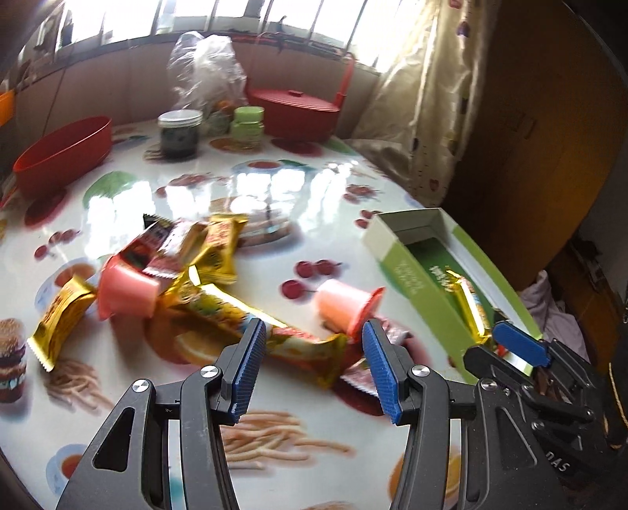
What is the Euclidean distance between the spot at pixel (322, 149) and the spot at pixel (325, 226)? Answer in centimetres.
24.9
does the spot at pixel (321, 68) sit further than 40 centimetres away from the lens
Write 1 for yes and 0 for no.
1
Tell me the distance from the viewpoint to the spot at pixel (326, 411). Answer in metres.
0.139
